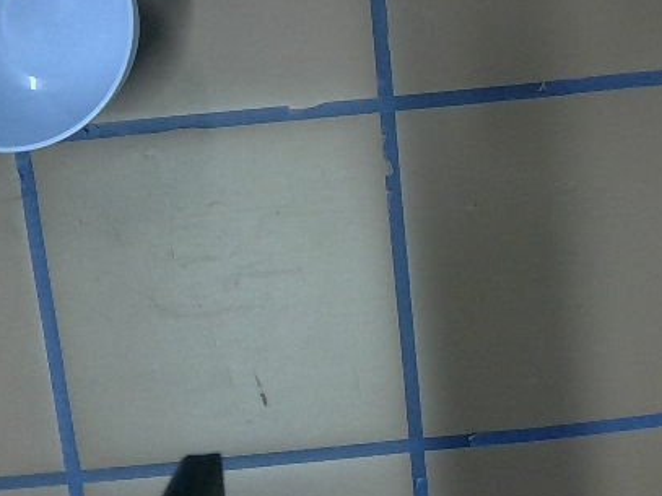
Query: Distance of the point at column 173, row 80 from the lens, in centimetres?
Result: Roughly 49.0 cm.
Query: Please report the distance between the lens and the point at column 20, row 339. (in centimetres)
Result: Looks like 53.2 cm.
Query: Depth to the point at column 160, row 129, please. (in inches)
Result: 19.6 in from the camera.
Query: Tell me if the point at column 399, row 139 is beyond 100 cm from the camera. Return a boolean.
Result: false
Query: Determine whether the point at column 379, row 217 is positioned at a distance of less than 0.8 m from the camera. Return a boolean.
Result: true
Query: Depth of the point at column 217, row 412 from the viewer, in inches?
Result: 21.2 in.
